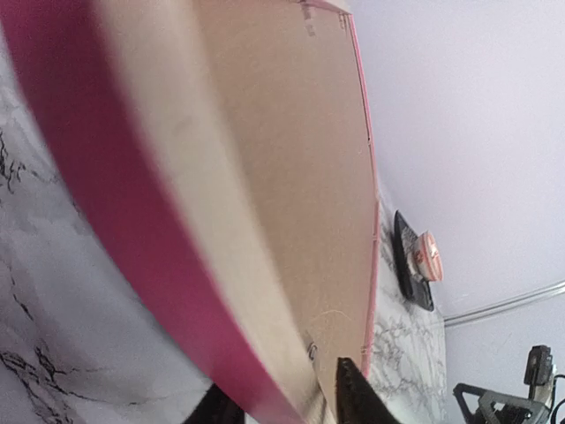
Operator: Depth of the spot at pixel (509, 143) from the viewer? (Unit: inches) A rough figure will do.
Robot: 21 in
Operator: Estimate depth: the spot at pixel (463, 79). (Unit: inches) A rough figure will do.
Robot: 19 in
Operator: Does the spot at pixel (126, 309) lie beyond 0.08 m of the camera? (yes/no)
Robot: yes
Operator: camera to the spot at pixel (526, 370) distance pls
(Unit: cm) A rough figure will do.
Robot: 27 cm
